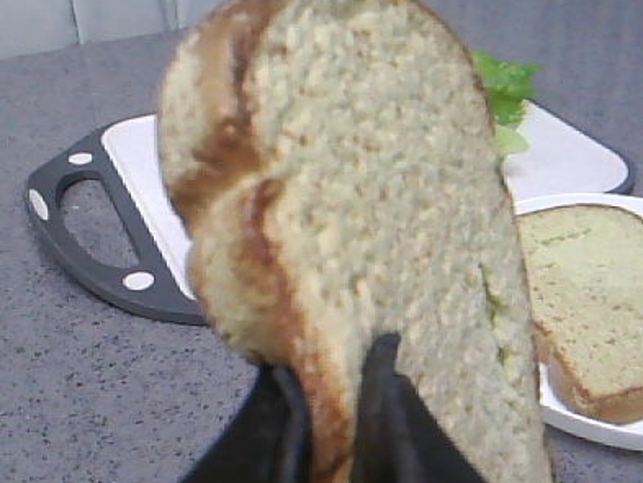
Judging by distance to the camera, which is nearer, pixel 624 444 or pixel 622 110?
pixel 624 444

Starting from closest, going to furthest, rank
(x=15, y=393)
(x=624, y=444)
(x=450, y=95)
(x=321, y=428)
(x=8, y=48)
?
(x=321, y=428) → (x=450, y=95) → (x=624, y=444) → (x=15, y=393) → (x=8, y=48)

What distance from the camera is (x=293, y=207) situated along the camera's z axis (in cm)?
11.5

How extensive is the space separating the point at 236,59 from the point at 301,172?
0.02 meters

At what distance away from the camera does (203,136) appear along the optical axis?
0.11m

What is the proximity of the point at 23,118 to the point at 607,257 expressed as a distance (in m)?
0.43

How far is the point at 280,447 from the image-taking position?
0.10 m

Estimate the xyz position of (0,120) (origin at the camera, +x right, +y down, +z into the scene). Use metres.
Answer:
(-0.237, -0.089, 0.603)

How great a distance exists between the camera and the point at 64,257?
1.397ft

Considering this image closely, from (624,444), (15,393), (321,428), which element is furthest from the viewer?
(15,393)

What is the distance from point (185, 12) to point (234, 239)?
685 mm

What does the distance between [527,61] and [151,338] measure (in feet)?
1.41

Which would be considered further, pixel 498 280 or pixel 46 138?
pixel 46 138

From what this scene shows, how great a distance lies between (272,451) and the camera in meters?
0.09

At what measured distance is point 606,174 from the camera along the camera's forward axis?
50.6 cm

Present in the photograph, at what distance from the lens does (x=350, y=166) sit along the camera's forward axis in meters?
0.13

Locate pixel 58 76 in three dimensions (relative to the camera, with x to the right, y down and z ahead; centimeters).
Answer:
(-21.5, -13.5, 66.6)

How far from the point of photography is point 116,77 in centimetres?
66.4

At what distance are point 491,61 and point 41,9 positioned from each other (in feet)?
1.25

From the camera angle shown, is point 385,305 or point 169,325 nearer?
point 385,305

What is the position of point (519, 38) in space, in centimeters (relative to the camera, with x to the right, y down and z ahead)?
(17.9, -18.3, 72.2)

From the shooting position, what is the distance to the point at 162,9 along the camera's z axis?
73.9 centimetres

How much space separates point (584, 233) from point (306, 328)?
34.5 cm
